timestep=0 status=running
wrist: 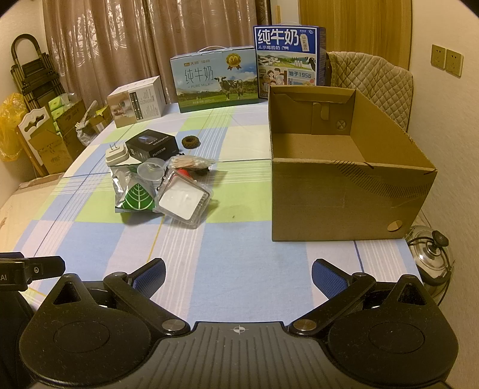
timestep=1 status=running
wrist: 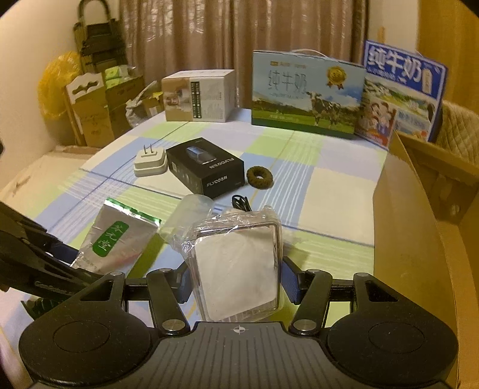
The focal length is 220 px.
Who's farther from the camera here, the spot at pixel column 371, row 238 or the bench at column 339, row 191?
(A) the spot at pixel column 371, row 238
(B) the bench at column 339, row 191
(B) the bench at column 339, row 191
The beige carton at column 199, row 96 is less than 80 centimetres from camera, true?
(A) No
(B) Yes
(B) Yes
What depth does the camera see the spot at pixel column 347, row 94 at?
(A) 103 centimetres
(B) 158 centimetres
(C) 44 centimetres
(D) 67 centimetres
(C) 44 centimetres
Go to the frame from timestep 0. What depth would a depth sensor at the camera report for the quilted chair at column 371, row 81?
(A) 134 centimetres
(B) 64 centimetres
(B) 64 centimetres
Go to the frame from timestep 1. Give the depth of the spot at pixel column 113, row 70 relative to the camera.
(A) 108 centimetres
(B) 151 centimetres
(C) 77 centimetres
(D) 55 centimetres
(A) 108 centimetres
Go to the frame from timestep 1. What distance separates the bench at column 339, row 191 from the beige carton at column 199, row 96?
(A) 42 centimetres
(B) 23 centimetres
(A) 42 centimetres
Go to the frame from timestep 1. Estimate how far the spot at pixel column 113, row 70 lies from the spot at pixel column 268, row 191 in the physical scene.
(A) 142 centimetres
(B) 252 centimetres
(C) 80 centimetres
(A) 142 centimetres
